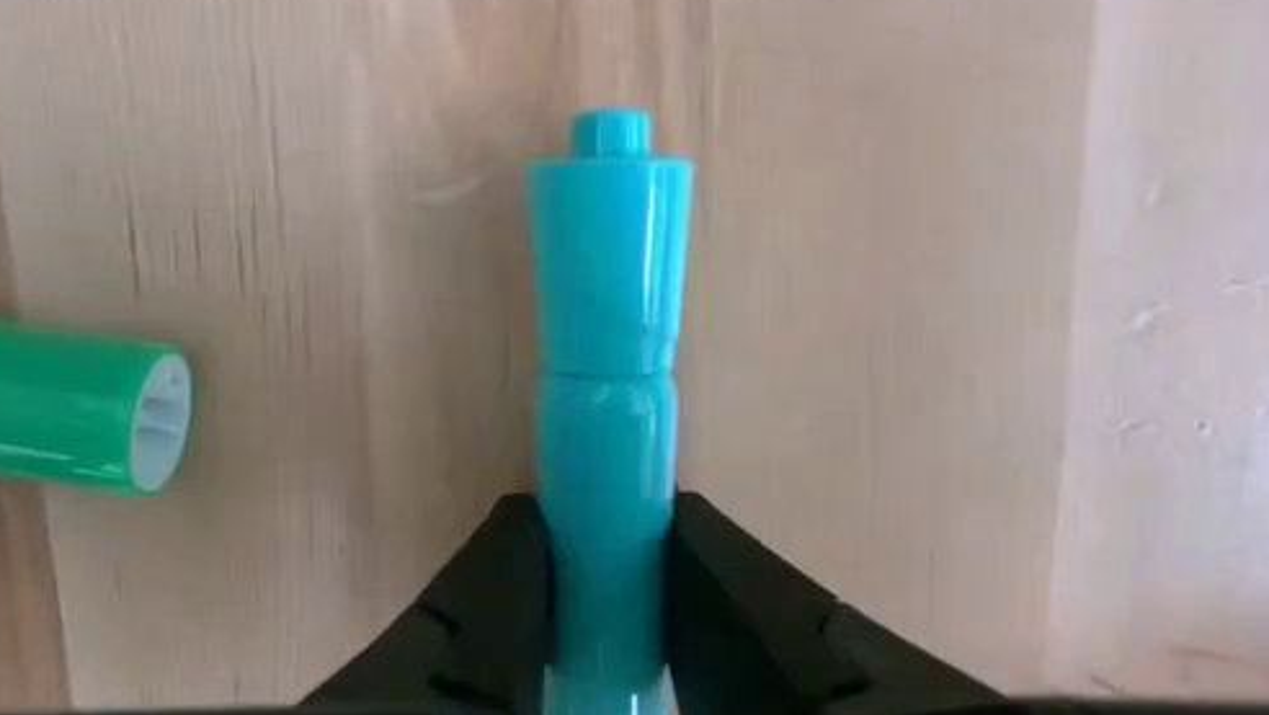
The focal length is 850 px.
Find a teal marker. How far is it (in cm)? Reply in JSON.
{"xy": [612, 192], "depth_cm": 8.0}
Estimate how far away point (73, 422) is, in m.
0.078
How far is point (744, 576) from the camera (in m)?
0.081
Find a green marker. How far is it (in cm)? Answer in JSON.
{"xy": [6, 398], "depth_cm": 7.8}
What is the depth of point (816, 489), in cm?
9.0
